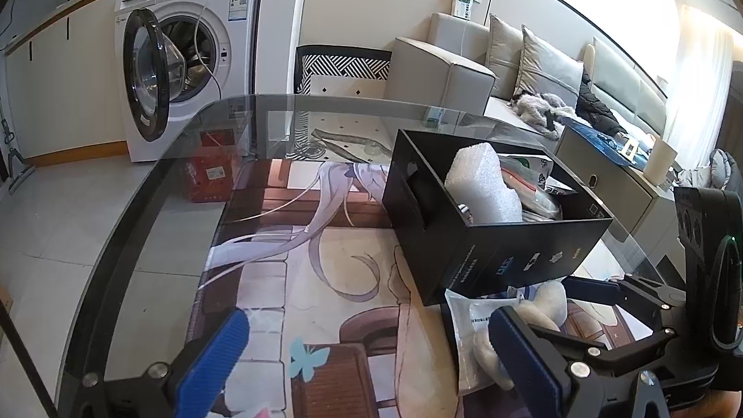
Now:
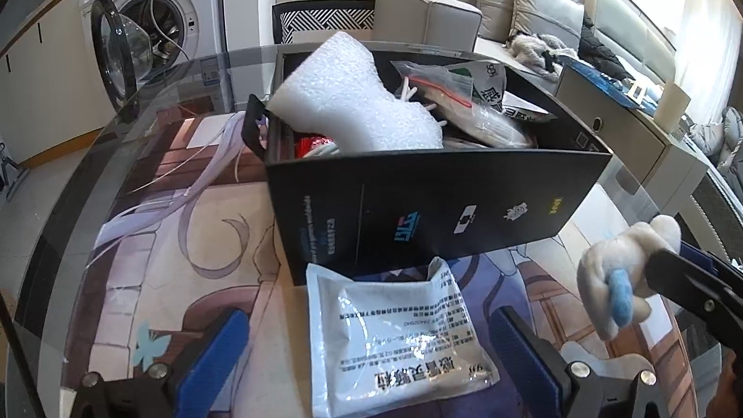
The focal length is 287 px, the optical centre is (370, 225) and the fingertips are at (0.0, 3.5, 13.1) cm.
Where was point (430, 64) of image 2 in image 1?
[500, 152]
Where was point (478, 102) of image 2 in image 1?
[534, 185]
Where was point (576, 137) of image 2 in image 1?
[589, 207]
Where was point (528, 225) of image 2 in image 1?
[559, 266]
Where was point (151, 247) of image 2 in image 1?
[285, 274]
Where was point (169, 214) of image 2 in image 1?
[294, 247]
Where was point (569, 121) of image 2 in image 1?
[585, 195]
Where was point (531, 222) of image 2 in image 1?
[561, 264]
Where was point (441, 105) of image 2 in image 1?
[513, 187]
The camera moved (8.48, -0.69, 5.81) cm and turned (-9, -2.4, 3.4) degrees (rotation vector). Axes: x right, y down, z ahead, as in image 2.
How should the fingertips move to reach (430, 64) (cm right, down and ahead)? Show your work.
Match in image 1: (500, 152)
Lens distortion: too large to triangulate
Depth ~ 17.3 cm
Right of the camera ~ 4.1 cm
Down from the camera ~ -11.1 cm
From the fingertips = (right, down, depth) - fingertips = (4.1, -11.1, 17.3) - (0.0, 3.5, 13.1) = (4.1, -14.6, 4.2) cm
Between the fingers? no
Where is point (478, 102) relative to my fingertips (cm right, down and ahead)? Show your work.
Match in image 1: (534, 185)
Lens distortion: too large to triangulate
Depth ~ 14.6 cm
Right of the camera ~ 6.2 cm
Down from the camera ~ -7.1 cm
From the fingertips = (right, down, depth) - fingertips = (6.2, -7.1, 14.6) - (0.0, 3.5, 13.1) = (6.2, -10.6, 1.5) cm
Between the fingers? no
